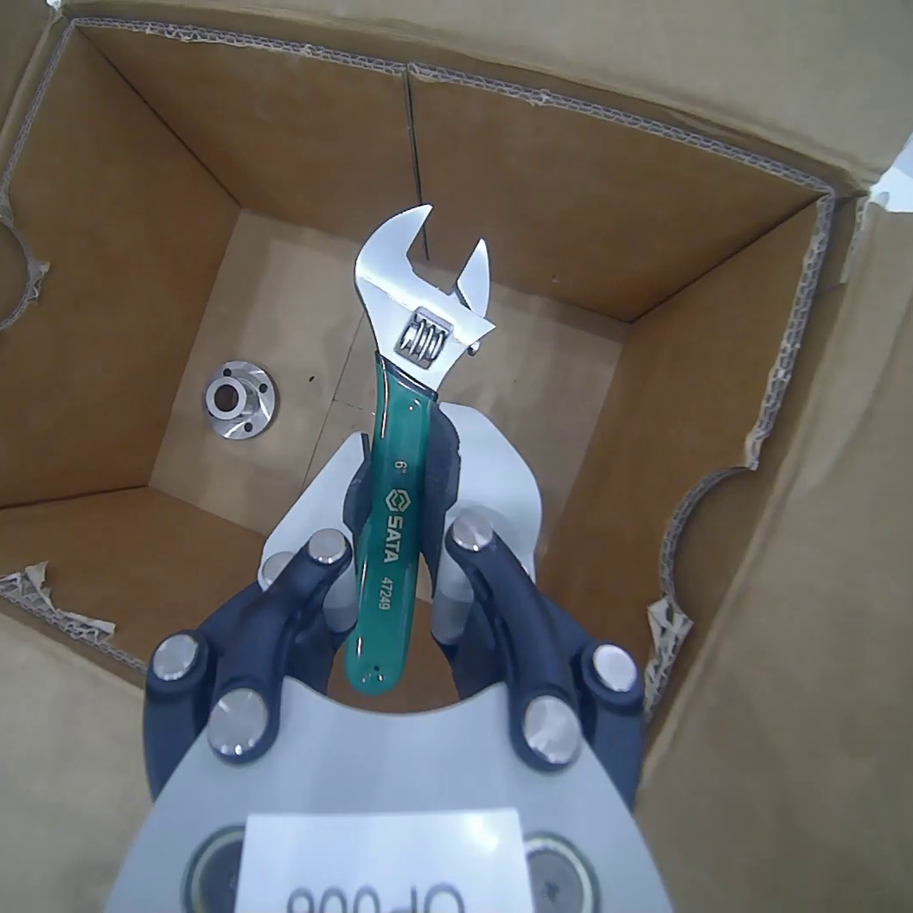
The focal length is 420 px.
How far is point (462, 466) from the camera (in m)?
0.10
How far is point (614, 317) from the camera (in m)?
0.27
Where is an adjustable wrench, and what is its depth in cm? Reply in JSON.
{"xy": [421, 347], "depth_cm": 12.0}
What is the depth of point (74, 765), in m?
0.14
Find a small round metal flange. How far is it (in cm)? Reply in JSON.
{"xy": [242, 399], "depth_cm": 28.2}
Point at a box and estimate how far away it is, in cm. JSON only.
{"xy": [732, 285], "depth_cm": 16.1}
